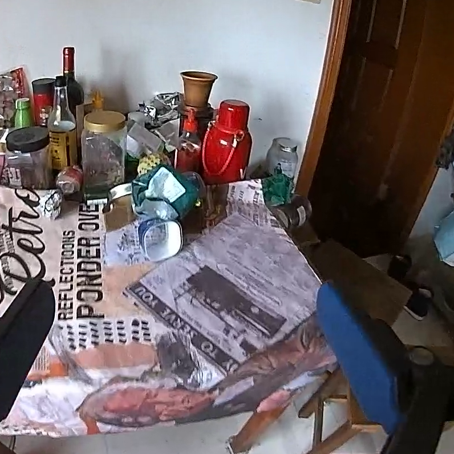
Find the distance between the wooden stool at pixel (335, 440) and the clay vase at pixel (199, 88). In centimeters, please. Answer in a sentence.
The direct distance between the wooden stool at pixel (335, 440) and the clay vase at pixel (199, 88) works out to 89.2 centimeters.

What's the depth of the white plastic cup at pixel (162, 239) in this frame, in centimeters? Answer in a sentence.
The white plastic cup at pixel (162, 239) is at a depth of 57.9 centimeters.

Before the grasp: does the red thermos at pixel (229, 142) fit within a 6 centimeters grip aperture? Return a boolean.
False

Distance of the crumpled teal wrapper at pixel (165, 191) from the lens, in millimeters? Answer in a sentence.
The crumpled teal wrapper at pixel (165, 191) lies at roughly 624 millimeters from the camera.

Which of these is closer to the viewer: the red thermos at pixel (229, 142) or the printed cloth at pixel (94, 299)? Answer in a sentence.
Comparing how far the red thermos at pixel (229, 142) and the printed cloth at pixel (94, 299) are from the camera, the nearer is the printed cloth.

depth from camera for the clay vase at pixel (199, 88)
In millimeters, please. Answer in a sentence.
The depth of the clay vase at pixel (199, 88) is 754 millimeters.

